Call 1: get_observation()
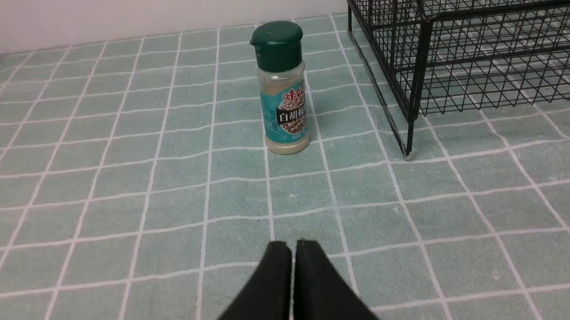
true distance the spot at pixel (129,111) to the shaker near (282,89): 0.181 m.
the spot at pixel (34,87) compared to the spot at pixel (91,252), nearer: The spot at pixel (91,252).
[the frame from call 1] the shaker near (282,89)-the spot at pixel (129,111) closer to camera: The shaker near (282,89).
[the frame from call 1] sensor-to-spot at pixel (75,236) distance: 0.302 m.
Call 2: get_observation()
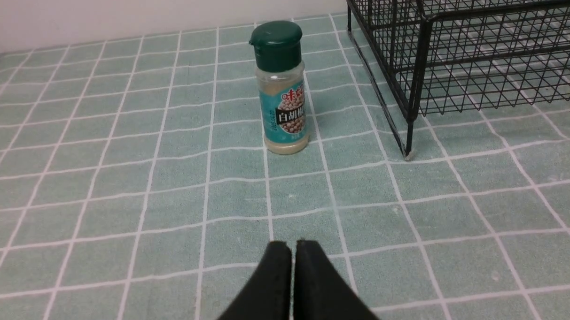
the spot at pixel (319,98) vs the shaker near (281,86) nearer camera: The shaker near (281,86).
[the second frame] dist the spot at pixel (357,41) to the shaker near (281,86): 0.212 m.
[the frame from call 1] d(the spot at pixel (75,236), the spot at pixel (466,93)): 0.346 m.
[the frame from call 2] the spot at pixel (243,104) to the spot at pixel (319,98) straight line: 0.074 m.
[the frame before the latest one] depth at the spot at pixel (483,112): 0.375 m.
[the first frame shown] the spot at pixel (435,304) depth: 0.243 m.
